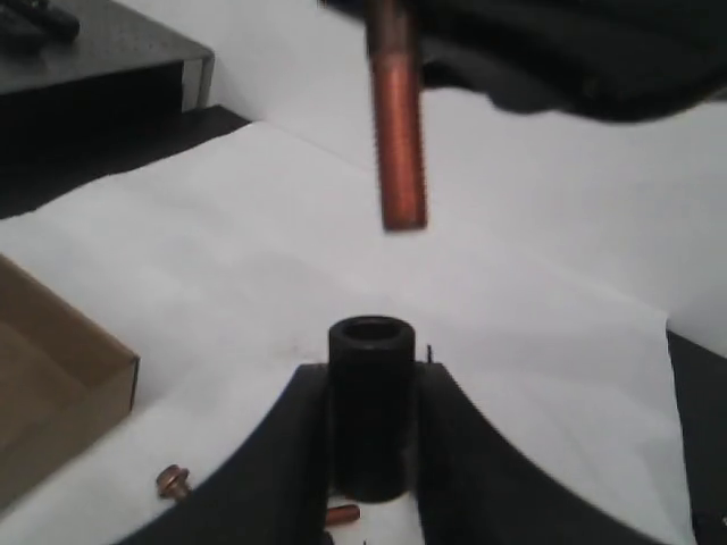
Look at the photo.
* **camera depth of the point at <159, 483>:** 31.6 cm
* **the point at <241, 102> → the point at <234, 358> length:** 38.4 cm
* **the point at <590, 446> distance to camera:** 43.8 cm
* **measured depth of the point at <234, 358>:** 40.9 cm
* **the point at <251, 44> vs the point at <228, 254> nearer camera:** the point at <228, 254>
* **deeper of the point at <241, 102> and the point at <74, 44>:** the point at <241, 102>
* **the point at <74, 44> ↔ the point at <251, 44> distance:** 18.1 cm
